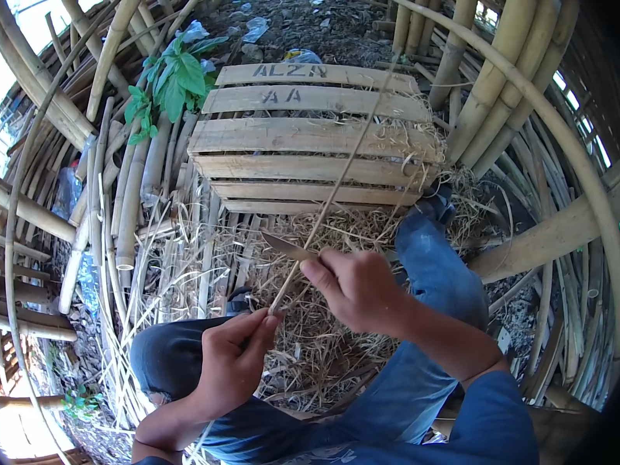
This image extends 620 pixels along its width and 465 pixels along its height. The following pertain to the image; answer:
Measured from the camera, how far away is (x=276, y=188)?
61.9cm

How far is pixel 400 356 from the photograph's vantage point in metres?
0.365

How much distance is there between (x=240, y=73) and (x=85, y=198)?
88.3 centimetres

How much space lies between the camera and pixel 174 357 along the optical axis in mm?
266

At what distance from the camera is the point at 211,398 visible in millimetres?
176

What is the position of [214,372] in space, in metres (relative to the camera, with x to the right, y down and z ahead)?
(-0.087, 0.134, 0.185)

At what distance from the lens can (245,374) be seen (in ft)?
0.625

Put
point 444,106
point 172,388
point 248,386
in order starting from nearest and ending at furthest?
1. point 248,386
2. point 172,388
3. point 444,106

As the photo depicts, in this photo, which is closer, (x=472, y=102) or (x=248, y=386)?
(x=248, y=386)

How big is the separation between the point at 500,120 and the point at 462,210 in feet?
1.225

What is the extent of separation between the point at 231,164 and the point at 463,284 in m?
0.532

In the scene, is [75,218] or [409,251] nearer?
[409,251]

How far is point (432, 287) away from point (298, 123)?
0.429m

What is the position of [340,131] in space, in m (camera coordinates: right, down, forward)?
(0.070, -0.219, 0.487)

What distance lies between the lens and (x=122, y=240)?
64.5cm

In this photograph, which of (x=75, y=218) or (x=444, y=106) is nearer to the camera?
(x=75, y=218)

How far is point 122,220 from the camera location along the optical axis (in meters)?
0.672

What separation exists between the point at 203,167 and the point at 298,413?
2.260 feet

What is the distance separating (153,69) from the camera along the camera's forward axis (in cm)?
74.3

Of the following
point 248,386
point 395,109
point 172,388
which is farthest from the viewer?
point 395,109

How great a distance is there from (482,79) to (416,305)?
2.275ft

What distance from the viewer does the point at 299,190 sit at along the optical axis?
64.3cm

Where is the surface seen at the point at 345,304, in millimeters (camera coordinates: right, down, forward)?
(36, 72, 229)
